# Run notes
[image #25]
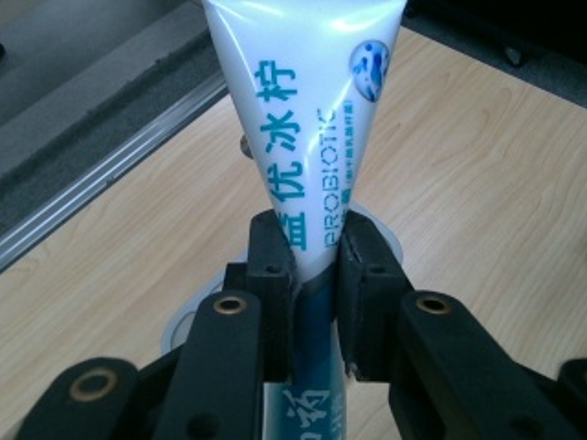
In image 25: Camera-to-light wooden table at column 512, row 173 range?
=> around 399 millimetres
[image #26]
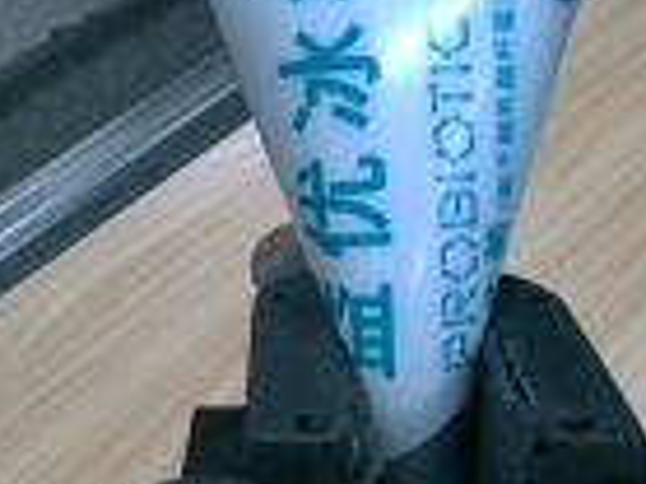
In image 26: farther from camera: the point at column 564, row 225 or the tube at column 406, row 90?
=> the point at column 564, row 225
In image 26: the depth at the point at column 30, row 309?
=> around 433 millimetres
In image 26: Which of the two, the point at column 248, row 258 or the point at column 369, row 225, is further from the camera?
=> the point at column 248, row 258
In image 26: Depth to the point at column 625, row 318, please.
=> around 411 millimetres
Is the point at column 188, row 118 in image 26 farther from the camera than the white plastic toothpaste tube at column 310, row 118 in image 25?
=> yes
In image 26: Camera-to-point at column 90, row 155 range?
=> around 1344 millimetres
